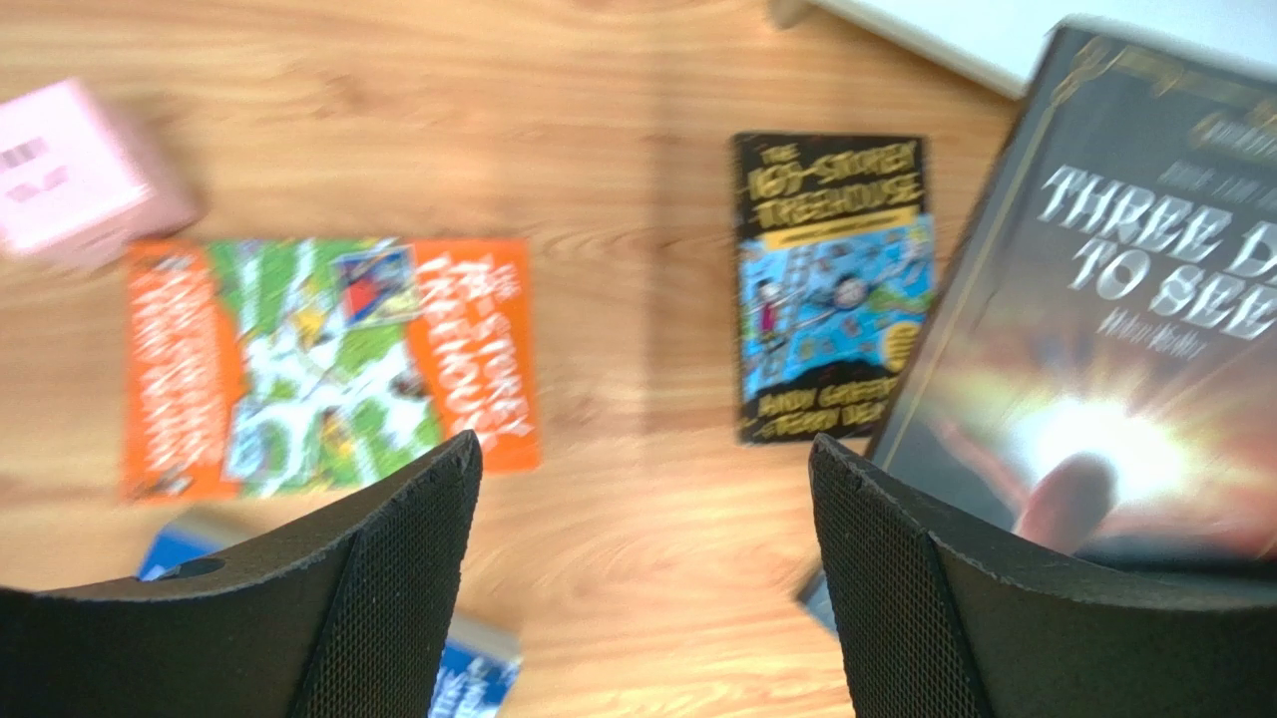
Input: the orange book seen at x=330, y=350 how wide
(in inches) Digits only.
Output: 5.1
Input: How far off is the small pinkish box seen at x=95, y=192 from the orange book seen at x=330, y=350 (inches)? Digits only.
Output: 4.6
